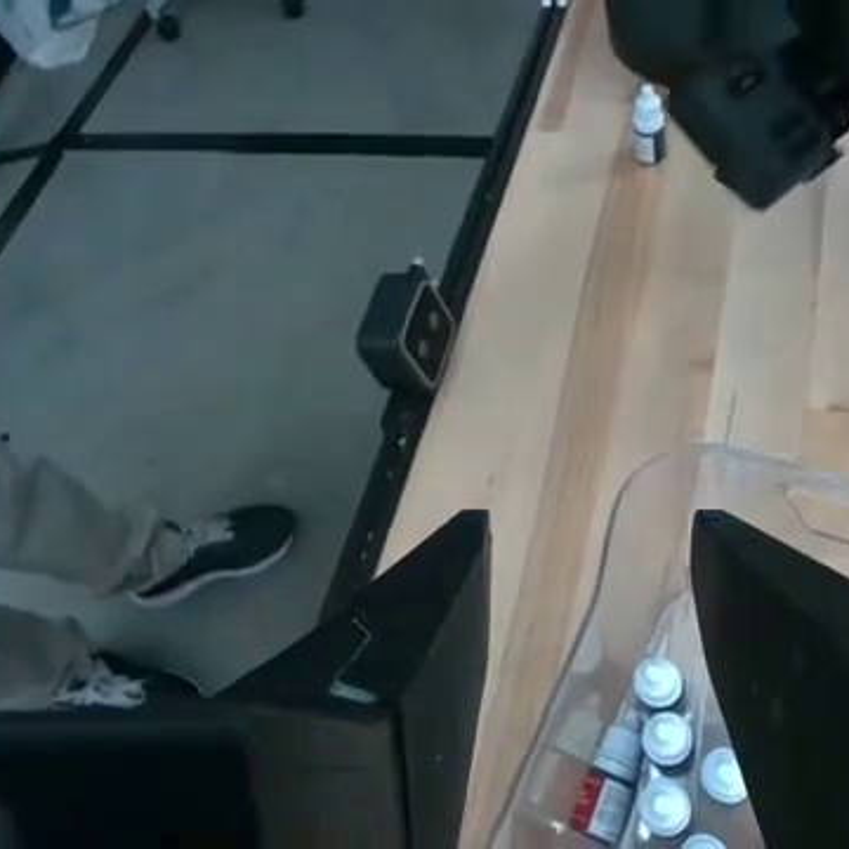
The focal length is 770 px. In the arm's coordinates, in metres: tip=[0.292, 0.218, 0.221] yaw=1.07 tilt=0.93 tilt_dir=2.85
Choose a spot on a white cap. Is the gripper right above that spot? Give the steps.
White cap: pixel (722, 793)
Going straight down, the gripper lands at: (708, 752)
Offset right in the image ≈ 0.003 m
Offset up in the image ≈ -0.014 m
Image right, in the arm's axes = (cos(yaw), sin(yaw)) = (cos(1.07), sin(1.07)) = (0.480, 0.877)
Image up, in the arm's axes = (-sin(yaw), cos(yaw)) = (-0.877, 0.480)
Move = offset right × image right + offset up × image up = 0.003 × (0.480, 0.877) + (-0.014) × (-0.877, 0.480) = (0.014, -0.004) m
New position = tip + move = (0.292, 0.218) + (0.014, -0.004) = (0.306, 0.214) m
Length of the move = √(0.014² + (-0.004)²) = 0.015 m
Lined up (within 0.02 m)? 0.015 < 0.02, so yes
